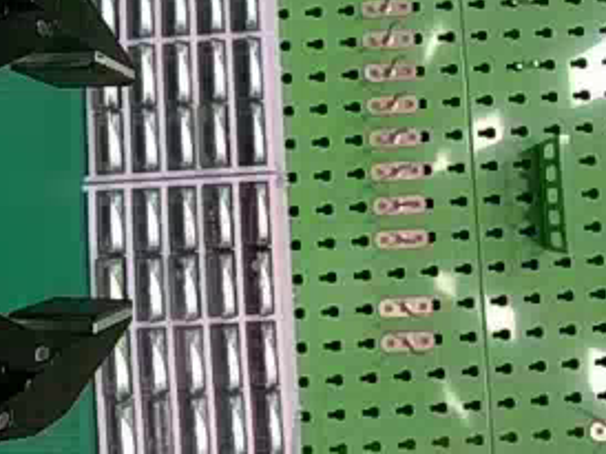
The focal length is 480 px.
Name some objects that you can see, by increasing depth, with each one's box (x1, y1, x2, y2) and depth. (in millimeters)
silver metal piece: [173, 255, 201, 321]; 542 mm
silver metal piece: [137, 257, 166, 321]; 544 mm
silver metal piece: [97, 190, 126, 255]; 546 mm
silver metal piece: [133, 188, 161, 252]; 551 mm
silver metal piece: [372, 162, 431, 182]; 709 mm
silver metal piece: [369, 128, 422, 148]; 711 mm

